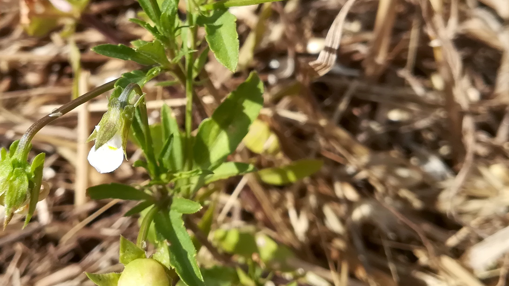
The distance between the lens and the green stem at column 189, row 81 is 9.1 centimetres.
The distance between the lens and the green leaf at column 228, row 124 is 9.6 centimetres.
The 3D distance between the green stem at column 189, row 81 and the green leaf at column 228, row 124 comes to 0.9 centimetres.
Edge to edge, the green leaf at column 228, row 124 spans 0.5 centimetres.
